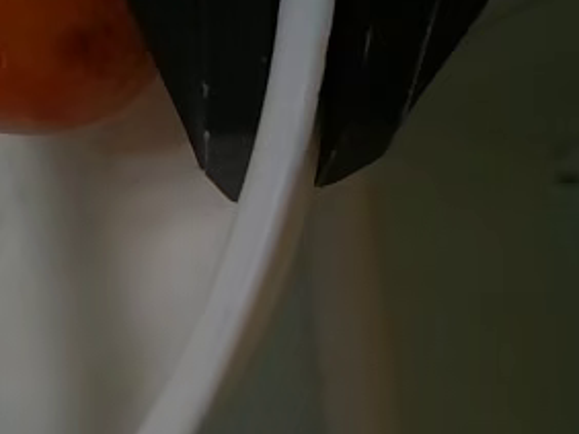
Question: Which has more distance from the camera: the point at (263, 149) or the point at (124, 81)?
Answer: point at (124, 81)

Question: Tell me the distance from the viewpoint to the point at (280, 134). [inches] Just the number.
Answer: 2.6

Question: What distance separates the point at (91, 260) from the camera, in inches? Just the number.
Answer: 5.3

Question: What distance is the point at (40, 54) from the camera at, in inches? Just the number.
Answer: 3.6

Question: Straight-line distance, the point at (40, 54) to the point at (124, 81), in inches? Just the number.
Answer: 0.5

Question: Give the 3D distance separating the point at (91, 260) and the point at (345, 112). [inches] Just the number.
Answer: 2.8

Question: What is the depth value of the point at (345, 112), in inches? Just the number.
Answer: 3.0

